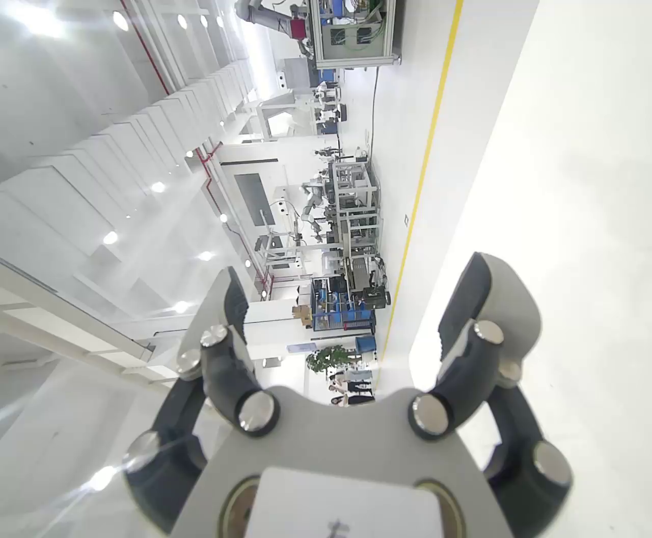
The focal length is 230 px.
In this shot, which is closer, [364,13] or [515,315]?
[515,315]

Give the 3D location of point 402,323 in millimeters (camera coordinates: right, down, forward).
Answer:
(850, 1083, 3402)

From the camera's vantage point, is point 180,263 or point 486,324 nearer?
point 486,324

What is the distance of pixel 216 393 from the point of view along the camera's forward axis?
0.211ft

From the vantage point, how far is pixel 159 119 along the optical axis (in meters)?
3.632

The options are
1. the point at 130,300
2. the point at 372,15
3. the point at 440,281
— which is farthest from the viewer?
the point at 130,300

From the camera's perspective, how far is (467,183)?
61.08 inches

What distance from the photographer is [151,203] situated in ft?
13.656

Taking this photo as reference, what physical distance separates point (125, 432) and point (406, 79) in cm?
710.1

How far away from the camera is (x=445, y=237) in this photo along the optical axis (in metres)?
1.898

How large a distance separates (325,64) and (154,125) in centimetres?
301.5

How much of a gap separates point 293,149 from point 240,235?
2937 mm

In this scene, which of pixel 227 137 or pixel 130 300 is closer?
pixel 130 300

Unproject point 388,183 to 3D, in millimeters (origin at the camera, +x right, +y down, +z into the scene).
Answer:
(667, -1055, 3490)

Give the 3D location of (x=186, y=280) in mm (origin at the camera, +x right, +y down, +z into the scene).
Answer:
(-3469, 639, 4935)

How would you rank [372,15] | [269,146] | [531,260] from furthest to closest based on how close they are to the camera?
[269,146] → [372,15] → [531,260]

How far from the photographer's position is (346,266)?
15.129ft

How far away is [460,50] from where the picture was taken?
153.0 cm

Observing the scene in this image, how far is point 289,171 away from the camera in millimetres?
6355

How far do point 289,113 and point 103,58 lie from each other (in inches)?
139.80

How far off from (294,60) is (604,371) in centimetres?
723.7

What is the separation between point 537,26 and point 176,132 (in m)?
5.215

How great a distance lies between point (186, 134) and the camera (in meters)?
4.153
